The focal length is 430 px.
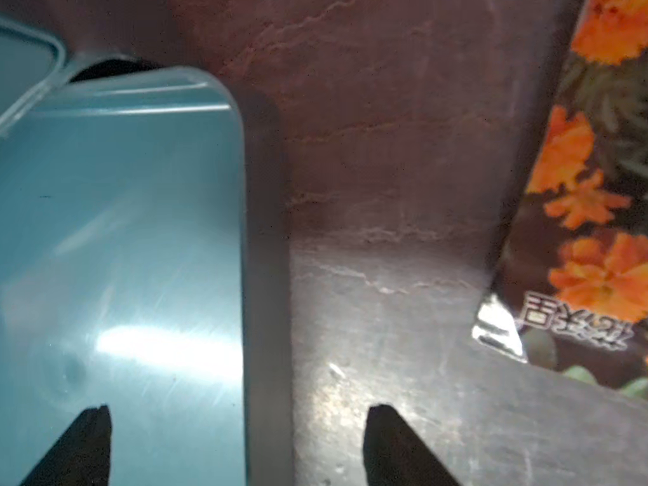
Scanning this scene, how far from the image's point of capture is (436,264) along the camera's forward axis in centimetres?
14.4

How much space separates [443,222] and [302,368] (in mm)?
65

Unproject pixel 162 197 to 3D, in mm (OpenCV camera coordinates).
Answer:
(-57, -15, 142)

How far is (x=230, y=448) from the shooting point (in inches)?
6.41

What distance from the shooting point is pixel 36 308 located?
0.516 feet

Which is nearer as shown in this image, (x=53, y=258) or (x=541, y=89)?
(x=541, y=89)

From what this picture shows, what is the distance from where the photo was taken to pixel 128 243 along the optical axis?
0.147 meters

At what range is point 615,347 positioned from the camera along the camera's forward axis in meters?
0.143

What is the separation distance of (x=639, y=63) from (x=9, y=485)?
26.7 cm

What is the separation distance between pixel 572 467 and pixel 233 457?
0.106m

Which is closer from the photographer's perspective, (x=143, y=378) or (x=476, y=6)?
(x=476, y=6)

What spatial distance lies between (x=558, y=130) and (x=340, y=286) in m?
0.073

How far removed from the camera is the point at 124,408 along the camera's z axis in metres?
0.163

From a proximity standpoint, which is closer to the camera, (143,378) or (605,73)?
(605,73)

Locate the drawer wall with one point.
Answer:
(246, 245)

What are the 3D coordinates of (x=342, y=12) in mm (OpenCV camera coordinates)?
(5, -66, 128)

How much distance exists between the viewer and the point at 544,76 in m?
0.130

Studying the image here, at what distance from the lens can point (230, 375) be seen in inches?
6.15
